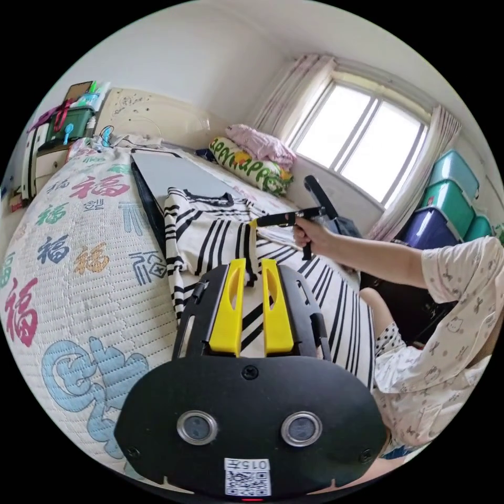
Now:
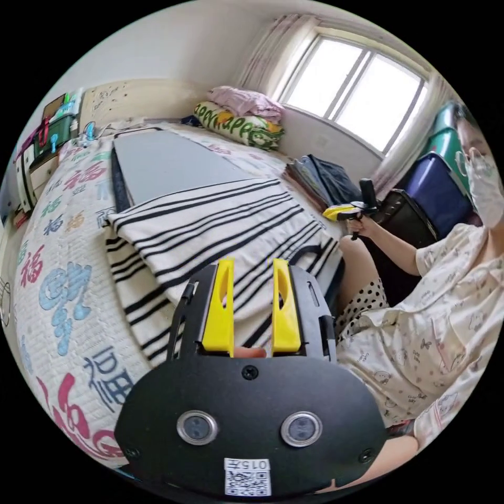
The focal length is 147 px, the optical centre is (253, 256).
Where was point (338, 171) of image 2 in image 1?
[351, 226]
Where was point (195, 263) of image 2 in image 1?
hidden
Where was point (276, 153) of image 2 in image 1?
[285, 200]
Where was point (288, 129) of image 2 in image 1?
[297, 178]
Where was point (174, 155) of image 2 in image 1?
[211, 192]
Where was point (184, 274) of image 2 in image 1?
hidden
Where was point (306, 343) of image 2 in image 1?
on the gripper
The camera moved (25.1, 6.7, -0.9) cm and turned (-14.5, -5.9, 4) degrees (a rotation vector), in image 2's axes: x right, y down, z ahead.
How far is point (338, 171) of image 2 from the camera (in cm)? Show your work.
Match in image 1: (351, 226)
Lens distortion: too large to triangulate
Depth ≈ 85.4 cm
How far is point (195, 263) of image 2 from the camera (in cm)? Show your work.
Match in image 1: hidden, so can't triangulate
Depth ≈ 29.8 cm
